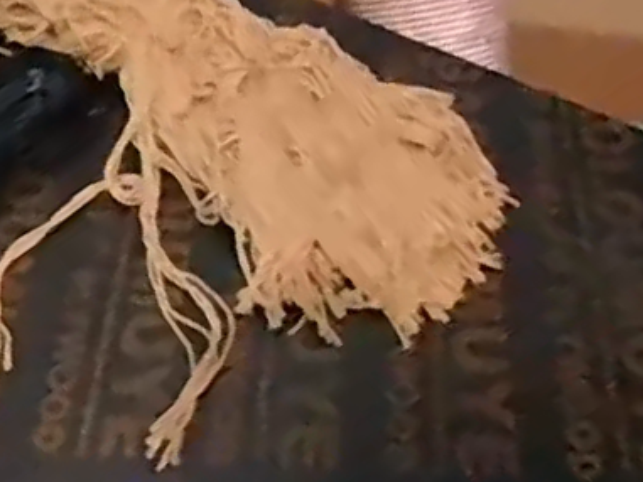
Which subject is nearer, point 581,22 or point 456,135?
point 456,135

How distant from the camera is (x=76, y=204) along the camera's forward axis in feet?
1.828

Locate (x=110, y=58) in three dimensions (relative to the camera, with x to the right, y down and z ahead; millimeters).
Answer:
(-126, -109, 598)

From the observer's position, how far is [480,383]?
0.491 m

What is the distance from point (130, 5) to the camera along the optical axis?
1.986 ft

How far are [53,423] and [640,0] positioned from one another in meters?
1.042

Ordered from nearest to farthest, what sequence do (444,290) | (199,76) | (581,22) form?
(444,290) < (199,76) < (581,22)

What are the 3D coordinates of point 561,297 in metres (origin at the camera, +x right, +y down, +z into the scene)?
(0.123, 0.029, 0.533)

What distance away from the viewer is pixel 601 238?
0.551 m

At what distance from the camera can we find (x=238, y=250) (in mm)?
537

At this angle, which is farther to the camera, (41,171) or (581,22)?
(581,22)

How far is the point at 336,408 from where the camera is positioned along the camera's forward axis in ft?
1.563

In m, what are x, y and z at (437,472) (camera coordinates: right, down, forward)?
(0.052, 0.104, 0.459)

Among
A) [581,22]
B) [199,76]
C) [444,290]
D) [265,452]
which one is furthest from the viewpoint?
[581,22]

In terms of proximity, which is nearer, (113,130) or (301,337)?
(301,337)

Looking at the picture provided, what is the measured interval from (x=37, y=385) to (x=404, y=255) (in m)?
0.195

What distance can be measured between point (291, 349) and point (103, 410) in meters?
0.096

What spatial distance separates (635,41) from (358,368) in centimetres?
100.2

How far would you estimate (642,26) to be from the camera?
4.350ft

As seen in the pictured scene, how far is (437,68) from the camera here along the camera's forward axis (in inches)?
25.34

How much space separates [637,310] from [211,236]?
0.222 meters

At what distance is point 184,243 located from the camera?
54.3 centimetres

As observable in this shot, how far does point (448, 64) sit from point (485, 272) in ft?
0.554
